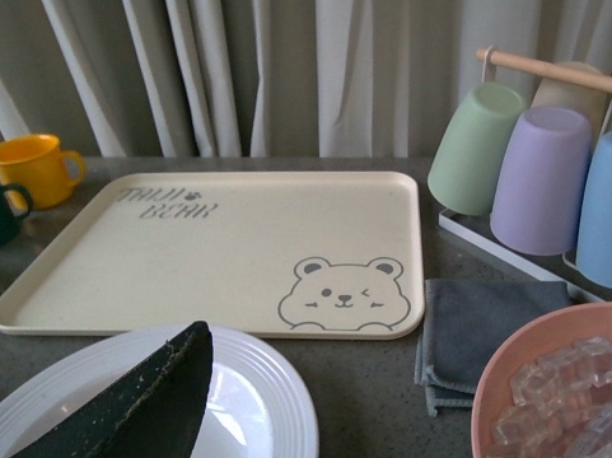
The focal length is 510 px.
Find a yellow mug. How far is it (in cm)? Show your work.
Location: (31, 160)
Endpoints: (5, 141), (72, 192)
Size in the image = sqrt((72 - 5)**2 + (192 - 141)**2) = 84 px
Real size ~ 9.8 cm
Depth = focal length * real size / size in the image = 510 * 9.8 / 84 = 59.5 cm
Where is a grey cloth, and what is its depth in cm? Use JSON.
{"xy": [472, 314], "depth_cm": 41.2}
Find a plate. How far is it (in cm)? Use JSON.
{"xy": [255, 457], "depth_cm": 32.0}
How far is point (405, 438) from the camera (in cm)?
34.0
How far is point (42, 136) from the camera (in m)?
0.613
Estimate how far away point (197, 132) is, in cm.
68.6
